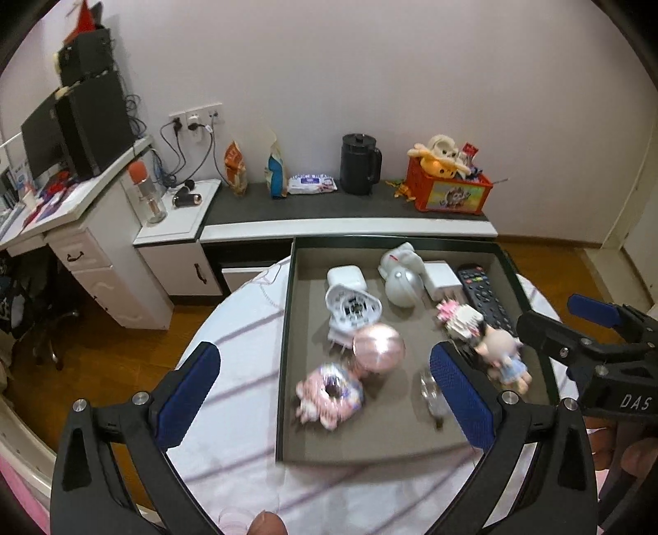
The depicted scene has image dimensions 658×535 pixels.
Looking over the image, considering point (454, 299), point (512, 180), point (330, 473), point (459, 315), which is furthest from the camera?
point (512, 180)

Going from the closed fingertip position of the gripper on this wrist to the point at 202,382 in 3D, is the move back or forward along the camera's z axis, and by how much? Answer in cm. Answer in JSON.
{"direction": "back", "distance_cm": 4.3}

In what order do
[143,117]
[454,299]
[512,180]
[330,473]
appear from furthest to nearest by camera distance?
[512,180], [143,117], [454,299], [330,473]

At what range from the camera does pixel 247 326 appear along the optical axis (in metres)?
0.277

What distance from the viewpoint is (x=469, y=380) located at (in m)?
0.075

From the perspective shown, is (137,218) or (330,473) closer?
(330,473)

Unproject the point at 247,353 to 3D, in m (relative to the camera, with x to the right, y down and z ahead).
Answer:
(-0.081, 0.089, 0.255)

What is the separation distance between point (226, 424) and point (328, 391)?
0.355ft

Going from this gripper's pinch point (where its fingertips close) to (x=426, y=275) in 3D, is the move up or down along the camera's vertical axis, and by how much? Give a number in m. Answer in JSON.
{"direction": "up", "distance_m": 0.029}

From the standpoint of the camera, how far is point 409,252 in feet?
0.923

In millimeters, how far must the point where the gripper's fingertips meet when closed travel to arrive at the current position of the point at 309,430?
136

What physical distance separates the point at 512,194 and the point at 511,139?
1.212 feet

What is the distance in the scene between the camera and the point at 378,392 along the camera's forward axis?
227 millimetres

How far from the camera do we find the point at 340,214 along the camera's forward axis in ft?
2.994

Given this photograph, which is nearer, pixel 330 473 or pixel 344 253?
pixel 330 473

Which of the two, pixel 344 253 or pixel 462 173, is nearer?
pixel 344 253

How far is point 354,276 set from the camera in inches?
11.67

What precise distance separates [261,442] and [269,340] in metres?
0.112

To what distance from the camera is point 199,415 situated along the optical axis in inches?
8.04

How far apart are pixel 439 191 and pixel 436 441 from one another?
2.960 feet

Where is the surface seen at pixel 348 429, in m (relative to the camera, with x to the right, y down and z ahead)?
(0.024, 0.148, 0.203)

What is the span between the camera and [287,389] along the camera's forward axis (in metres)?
0.202

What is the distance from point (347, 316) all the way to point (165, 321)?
111.5cm

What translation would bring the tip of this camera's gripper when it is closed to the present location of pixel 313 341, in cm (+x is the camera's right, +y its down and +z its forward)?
(-1.0, 4.1, 13.4)

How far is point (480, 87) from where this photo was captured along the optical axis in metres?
0.718

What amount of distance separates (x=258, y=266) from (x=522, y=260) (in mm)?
1641

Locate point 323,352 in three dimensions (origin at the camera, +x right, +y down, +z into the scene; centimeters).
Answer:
(0.1, 8.6, 25.6)
